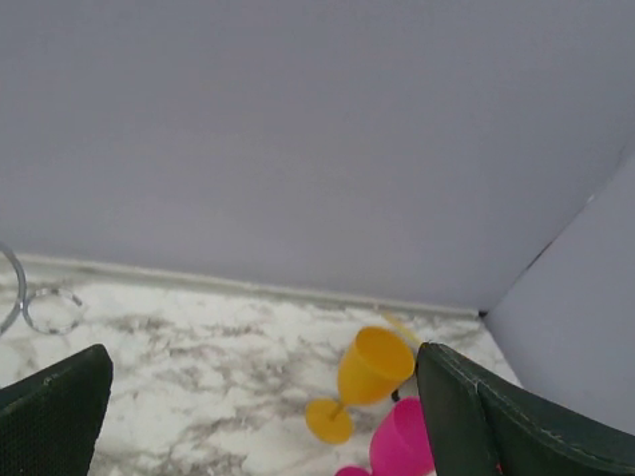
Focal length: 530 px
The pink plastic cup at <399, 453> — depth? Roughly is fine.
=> Roughly 57 cm.
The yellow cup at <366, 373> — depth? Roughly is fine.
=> Roughly 63 cm.
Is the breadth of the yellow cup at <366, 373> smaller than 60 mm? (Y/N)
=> N.
